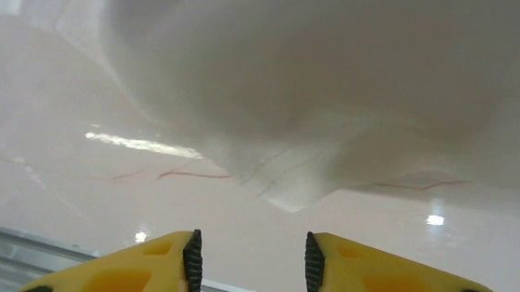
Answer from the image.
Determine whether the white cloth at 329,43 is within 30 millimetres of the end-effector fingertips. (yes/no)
no
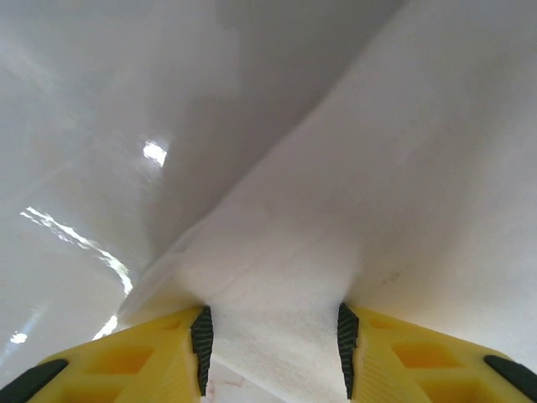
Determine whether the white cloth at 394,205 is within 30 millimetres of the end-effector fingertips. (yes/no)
no
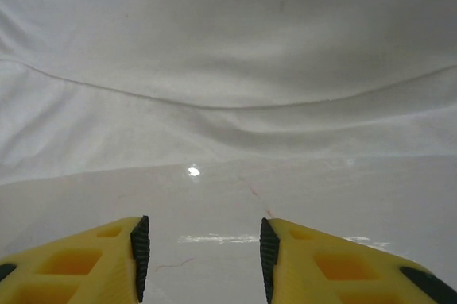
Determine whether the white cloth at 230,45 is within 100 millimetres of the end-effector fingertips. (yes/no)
yes
